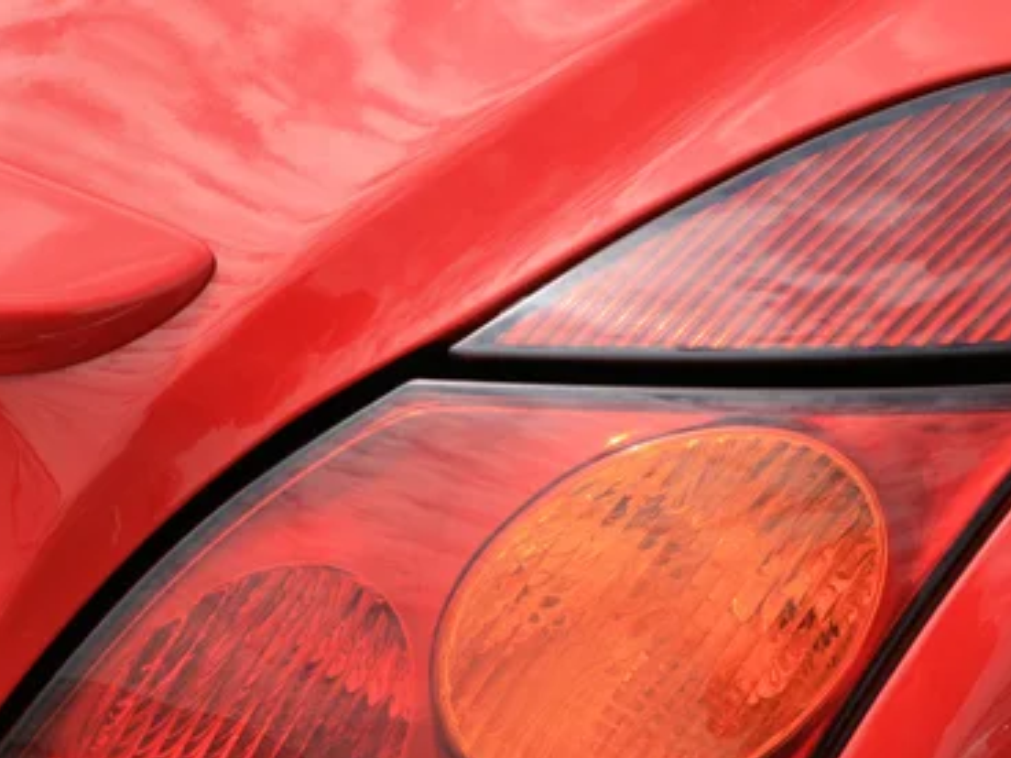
(1) Can you tell how far the tail light assembly at pixel (583,594) is from the camera? Measure in centimeters. Round it. Digits only.
Solution: 72
(2) Looking at this photo, what's the depth of the round red lens at pixel (232,751)? Measure in centimeters. Round it. Digits only.
Solution: 74
